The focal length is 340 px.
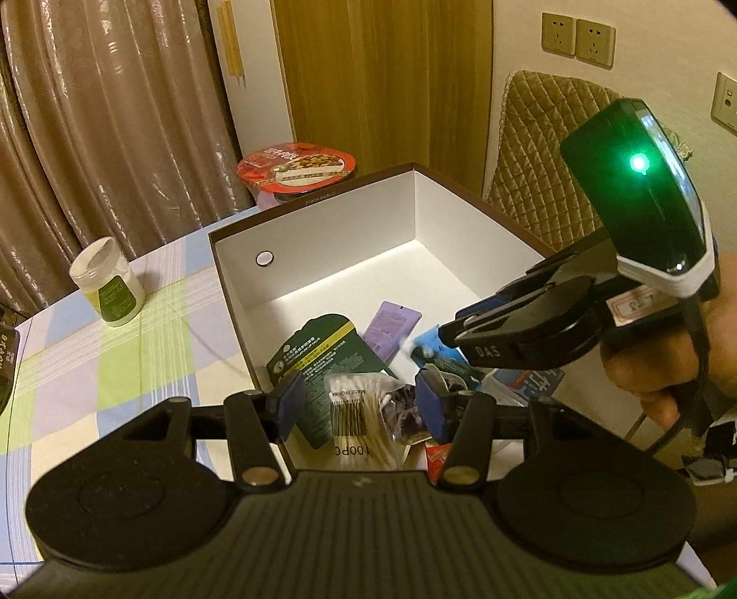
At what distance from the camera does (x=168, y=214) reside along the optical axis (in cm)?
129.0

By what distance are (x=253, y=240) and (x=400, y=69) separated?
18.85 inches

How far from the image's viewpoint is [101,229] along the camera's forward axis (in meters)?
1.137

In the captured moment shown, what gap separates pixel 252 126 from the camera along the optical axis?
0.859m

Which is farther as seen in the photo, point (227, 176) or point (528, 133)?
point (227, 176)

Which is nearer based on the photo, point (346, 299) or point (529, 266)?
point (529, 266)

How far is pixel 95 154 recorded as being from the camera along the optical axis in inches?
37.57

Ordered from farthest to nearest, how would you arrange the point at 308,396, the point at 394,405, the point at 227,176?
1. the point at 227,176
2. the point at 308,396
3. the point at 394,405

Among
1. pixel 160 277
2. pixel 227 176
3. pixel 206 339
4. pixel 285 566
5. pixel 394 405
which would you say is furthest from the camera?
pixel 227 176

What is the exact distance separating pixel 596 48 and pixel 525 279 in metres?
0.593

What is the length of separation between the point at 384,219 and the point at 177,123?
3.728 ft

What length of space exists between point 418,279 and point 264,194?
23.6 cm

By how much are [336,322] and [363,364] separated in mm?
53

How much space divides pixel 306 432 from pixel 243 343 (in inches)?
3.68

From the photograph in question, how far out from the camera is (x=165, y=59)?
0.881 m

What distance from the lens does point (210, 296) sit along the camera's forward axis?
417 mm

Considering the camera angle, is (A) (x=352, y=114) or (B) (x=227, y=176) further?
(B) (x=227, y=176)

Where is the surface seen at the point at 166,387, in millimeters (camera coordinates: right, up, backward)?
(-216, -103, -325)

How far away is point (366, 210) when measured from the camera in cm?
38.4

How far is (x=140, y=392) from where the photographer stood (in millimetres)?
320

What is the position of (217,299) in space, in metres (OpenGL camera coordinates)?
(-0.185, -0.006, -0.414)

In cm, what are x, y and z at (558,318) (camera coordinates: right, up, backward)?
(7.6, -0.9, -11.8)

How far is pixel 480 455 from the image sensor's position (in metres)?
0.066
